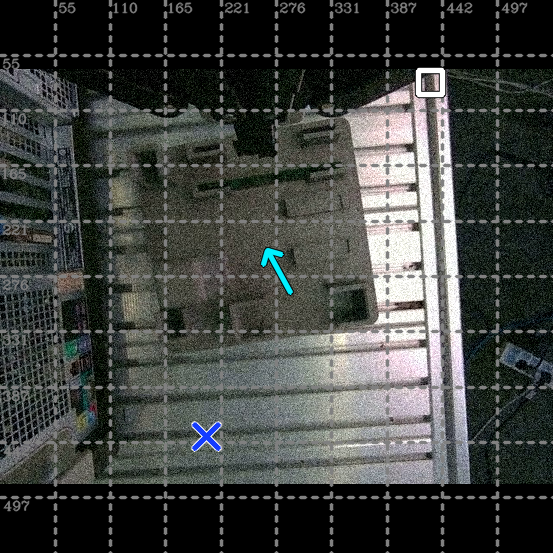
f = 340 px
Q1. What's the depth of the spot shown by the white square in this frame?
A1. 0.337 metres

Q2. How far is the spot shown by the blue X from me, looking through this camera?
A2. 0.356 metres

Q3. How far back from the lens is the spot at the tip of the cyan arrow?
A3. 0.340 metres

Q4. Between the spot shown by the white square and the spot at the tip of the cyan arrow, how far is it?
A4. 0.234 metres

